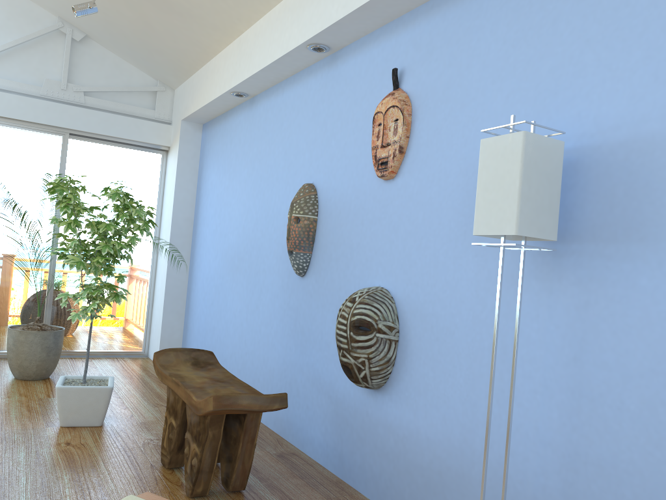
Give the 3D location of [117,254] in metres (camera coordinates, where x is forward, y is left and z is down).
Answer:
(3.38, 1.26, 0.03)

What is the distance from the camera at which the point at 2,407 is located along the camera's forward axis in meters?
3.45

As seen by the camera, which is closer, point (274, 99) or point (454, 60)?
point (454, 60)

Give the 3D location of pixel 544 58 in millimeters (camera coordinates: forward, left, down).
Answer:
(1933, -707, -642)

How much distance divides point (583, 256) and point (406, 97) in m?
1.16

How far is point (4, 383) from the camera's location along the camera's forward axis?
403 cm

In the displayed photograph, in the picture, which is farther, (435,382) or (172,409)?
(172,409)

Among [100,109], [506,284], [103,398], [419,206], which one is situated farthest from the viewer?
[100,109]

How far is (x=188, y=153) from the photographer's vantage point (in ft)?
17.2

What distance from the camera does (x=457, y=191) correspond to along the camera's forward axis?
2.24 m

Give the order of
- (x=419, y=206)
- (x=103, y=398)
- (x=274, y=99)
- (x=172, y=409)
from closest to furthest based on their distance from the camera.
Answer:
(x=419, y=206) < (x=172, y=409) < (x=103, y=398) < (x=274, y=99)

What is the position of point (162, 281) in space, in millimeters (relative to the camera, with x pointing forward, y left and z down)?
(5267, 1559, 288)

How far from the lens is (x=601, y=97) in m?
1.73

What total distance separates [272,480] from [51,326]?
97.0 inches

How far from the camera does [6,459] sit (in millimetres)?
2649

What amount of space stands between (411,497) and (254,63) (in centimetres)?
273

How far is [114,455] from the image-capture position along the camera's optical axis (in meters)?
2.82

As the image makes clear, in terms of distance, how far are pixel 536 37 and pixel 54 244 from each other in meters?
4.41

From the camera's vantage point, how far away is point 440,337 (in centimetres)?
225

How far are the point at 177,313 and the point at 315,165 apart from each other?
2.56m

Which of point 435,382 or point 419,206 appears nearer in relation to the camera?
point 435,382

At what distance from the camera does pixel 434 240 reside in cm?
233

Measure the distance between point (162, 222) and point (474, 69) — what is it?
390cm
